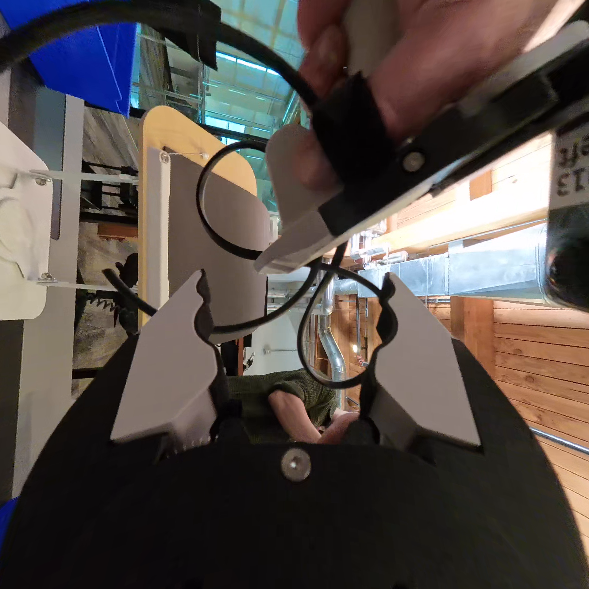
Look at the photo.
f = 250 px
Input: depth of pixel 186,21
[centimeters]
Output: ~7.6 cm
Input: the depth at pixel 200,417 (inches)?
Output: ~2.6 in
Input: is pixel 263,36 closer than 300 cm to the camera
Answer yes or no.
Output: no
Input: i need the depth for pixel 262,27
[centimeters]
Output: ~462.4 cm
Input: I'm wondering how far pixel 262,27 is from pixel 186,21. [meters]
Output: ~6.722 m
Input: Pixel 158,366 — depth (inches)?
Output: ~2.9 in
